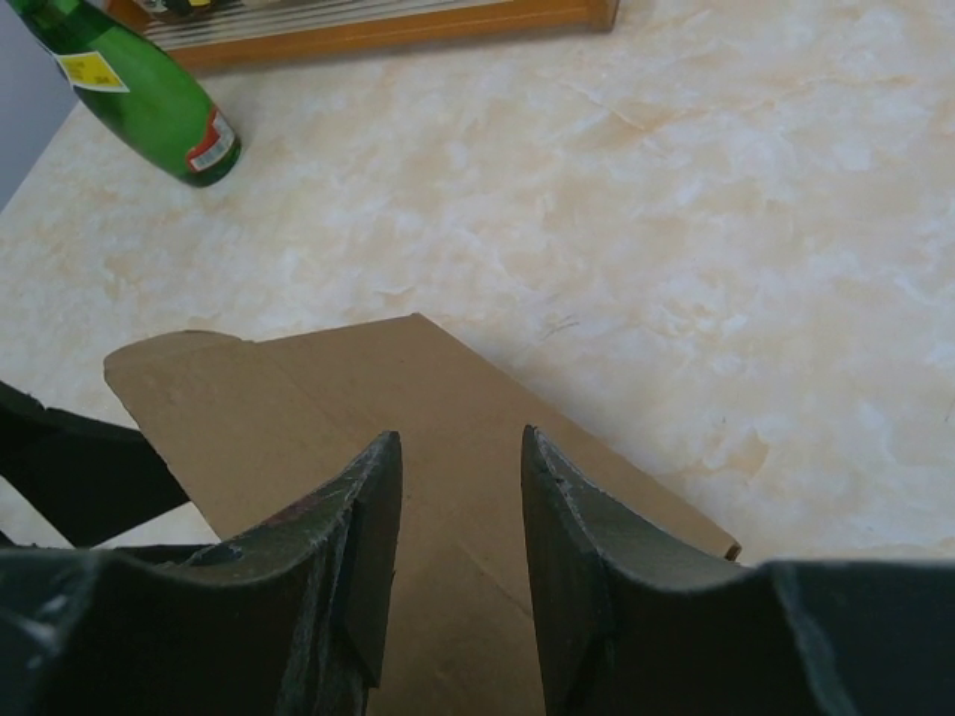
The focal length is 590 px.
The side of the gripper that the green bottle is on is the left.
With respect to the gripper tips, the lateral displacement of the sticker @ (87, 70) is 24.2 cm to the left.
Along the camera's viewing axis, the box @ (254, 424) is 18.9 cm out.
In this image, the box @ (254, 424) sits on the gripper's left.
